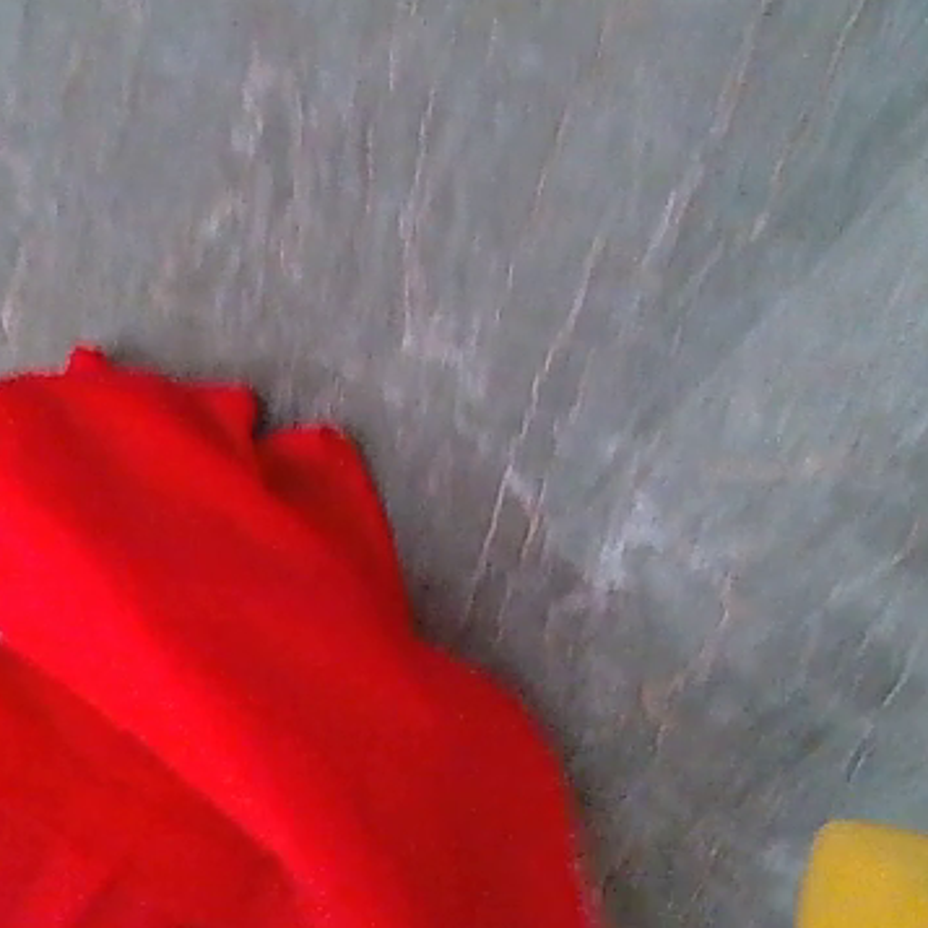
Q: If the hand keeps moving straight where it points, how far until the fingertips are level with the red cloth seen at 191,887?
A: 130 mm
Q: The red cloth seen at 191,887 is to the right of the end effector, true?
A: No
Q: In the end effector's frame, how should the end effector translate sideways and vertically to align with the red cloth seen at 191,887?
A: Left: 37 mm / down: 144 mm
